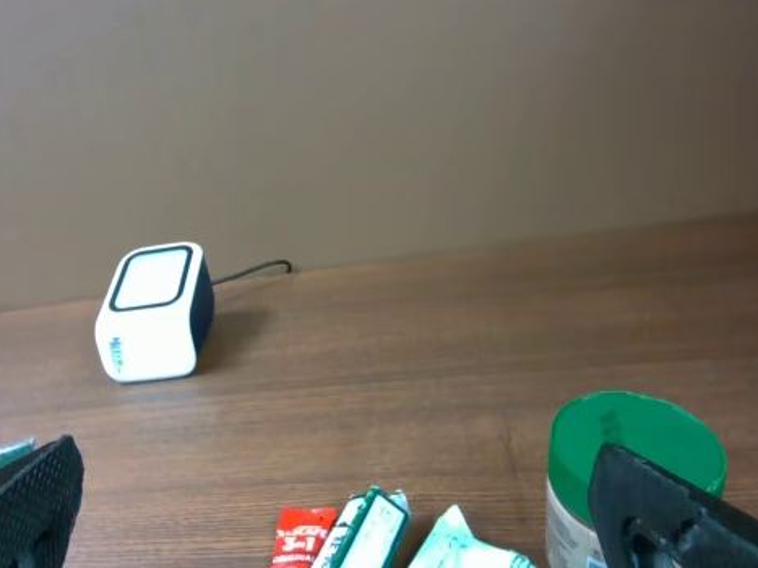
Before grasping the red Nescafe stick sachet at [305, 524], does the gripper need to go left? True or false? True.
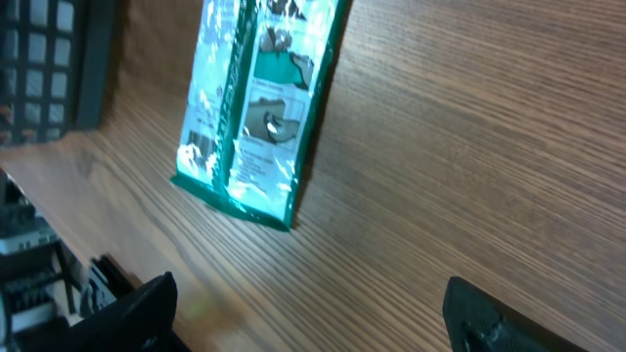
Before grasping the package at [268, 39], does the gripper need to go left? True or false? True.
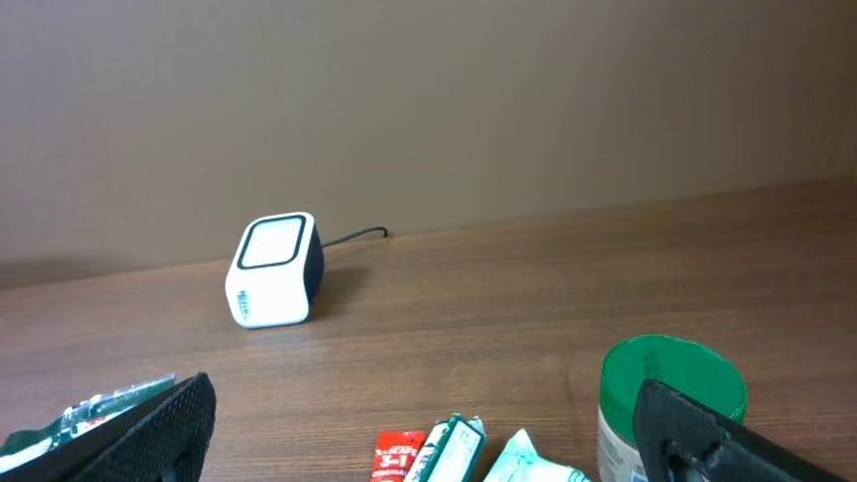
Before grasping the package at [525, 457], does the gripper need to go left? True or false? False.
